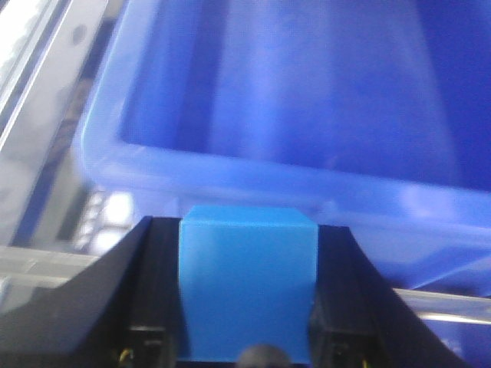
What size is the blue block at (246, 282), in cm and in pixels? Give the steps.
Real size ~ 3.7 cm
Opposite edges: (245, 347), (249, 207)
Apparent size = sqrt((249 - 245)**2 + (347 - 207)**2) = 140 px
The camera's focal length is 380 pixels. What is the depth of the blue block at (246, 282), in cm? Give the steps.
Depth = focal length * real size / apparent size = 380 * 3.7 / 140 = 10.0 cm
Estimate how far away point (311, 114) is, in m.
0.426
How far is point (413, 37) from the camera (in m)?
0.524
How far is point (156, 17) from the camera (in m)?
0.233
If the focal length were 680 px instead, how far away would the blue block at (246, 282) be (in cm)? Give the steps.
Depth = focal length * real size / apparent size = 680 * 3.7 / 140 = 18.0 cm
